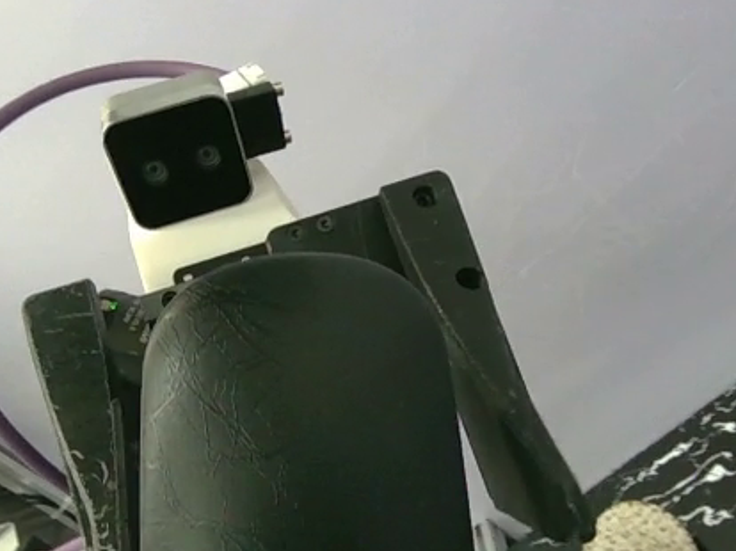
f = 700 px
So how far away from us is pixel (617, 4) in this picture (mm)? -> 520 millimetres
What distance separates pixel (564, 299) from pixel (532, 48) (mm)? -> 236 millimetres
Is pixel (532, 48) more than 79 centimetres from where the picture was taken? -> nope
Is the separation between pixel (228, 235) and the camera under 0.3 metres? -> yep
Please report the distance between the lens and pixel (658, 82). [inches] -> 21.8 inches
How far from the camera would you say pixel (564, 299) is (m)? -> 0.655 metres
